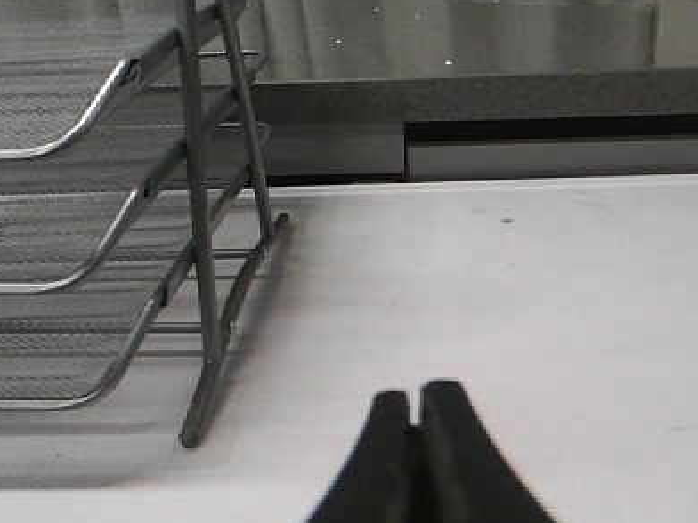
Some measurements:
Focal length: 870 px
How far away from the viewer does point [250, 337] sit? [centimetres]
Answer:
54.9 centimetres
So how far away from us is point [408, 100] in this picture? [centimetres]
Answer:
72.8 centimetres
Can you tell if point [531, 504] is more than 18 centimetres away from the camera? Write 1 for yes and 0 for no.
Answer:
0
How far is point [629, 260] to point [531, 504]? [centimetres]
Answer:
54.9 centimetres
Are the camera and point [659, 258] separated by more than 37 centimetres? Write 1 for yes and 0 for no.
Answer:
1
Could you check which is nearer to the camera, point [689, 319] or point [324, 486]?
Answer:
Point [324, 486]
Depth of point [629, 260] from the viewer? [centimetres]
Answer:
60.1 centimetres
